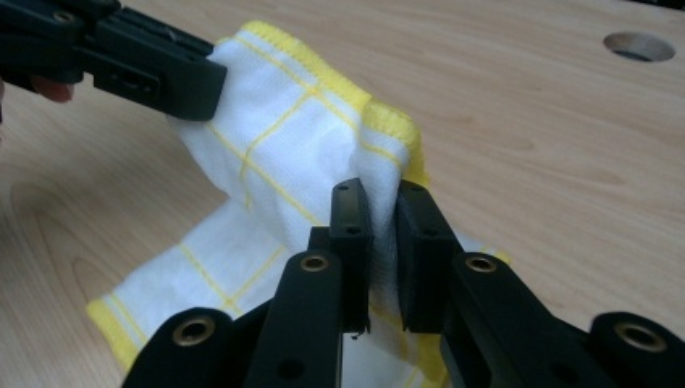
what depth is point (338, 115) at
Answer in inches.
4in.
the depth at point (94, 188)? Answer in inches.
9in.
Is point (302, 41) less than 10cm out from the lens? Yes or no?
No.
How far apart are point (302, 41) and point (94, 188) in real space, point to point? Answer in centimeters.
21cm.
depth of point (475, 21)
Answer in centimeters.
33cm.
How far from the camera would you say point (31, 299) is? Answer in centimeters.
17cm.
